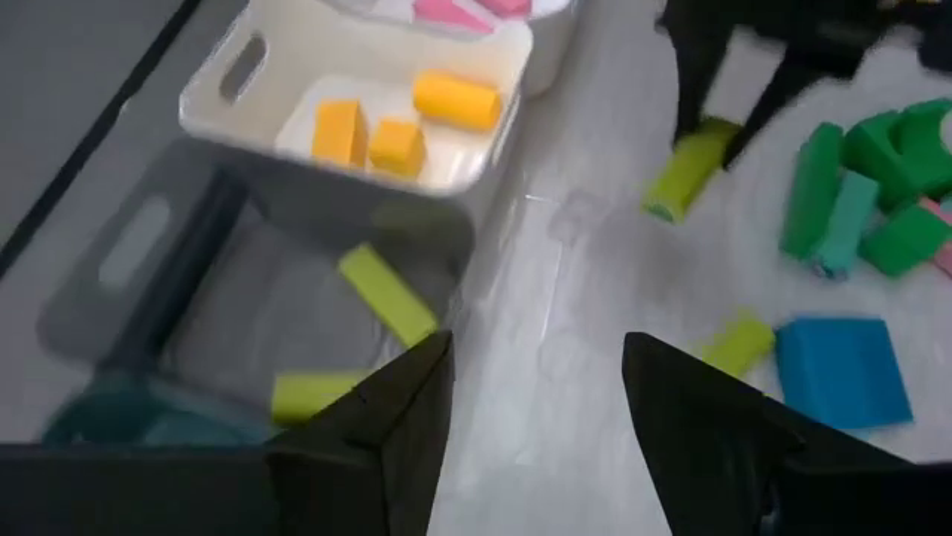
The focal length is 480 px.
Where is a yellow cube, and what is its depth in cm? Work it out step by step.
Pixel: (397, 148)
Endpoints: (370, 142), (424, 153)
Size in the image = sqrt((424 - 370)^2 + (153 - 142)^2) = 55 px
Actual size: about 3.8 cm
Distance = focal length * actual size / size in the image = 480 * 3.8 / 55 = 33.2 cm
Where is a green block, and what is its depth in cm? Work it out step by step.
Pixel: (811, 200)
Endpoints: (791, 186), (834, 196)
Size in the image = sqrt((834 - 791)^2 + (196 - 186)^2) = 44 px
Actual size: about 2.8 cm
Distance = focal length * actual size / size in the image = 480 * 2.8 / 44 = 30.5 cm
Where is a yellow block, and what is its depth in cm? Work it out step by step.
Pixel: (457, 101)
Endpoints: (450, 123), (463, 80)
Size in the image = sqrt((463 - 450)^2 + (123 - 80)^2) = 45 px
Actual size: about 3.1 cm
Distance = focal length * actual size / size in the image = 480 * 3.1 / 45 = 33.1 cm
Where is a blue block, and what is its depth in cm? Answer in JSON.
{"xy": [838, 367], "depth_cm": 25.9}
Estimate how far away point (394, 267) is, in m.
0.324
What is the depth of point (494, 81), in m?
0.346
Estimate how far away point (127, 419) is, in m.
0.264
